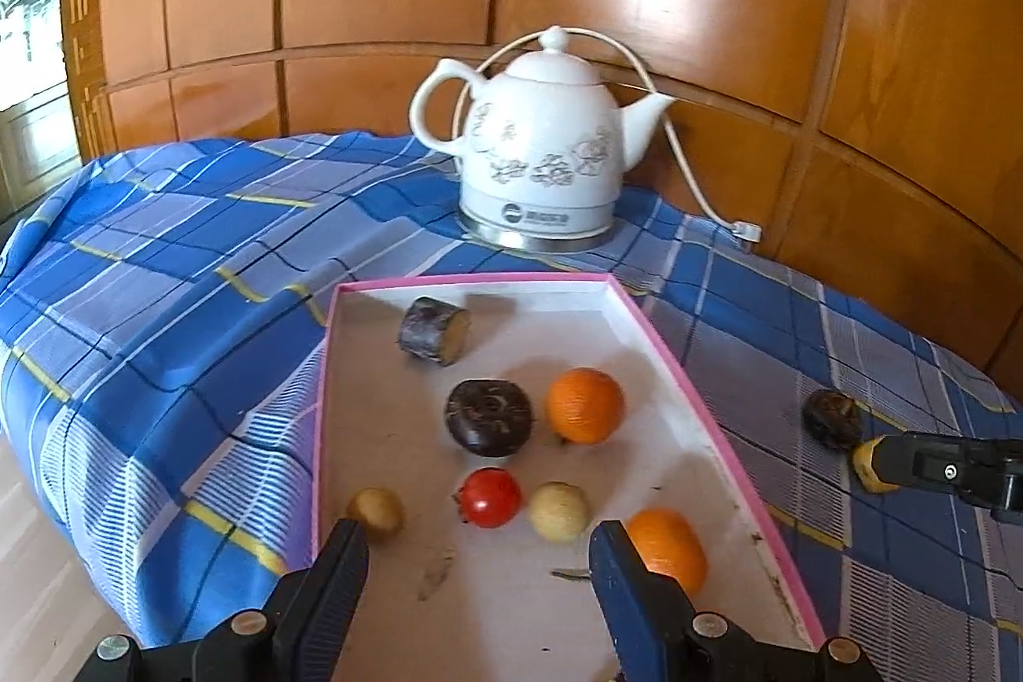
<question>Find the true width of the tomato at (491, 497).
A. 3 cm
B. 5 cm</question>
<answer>A</answer>
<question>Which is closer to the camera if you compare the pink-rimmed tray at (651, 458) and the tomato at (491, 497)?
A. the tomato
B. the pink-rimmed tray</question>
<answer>A</answer>
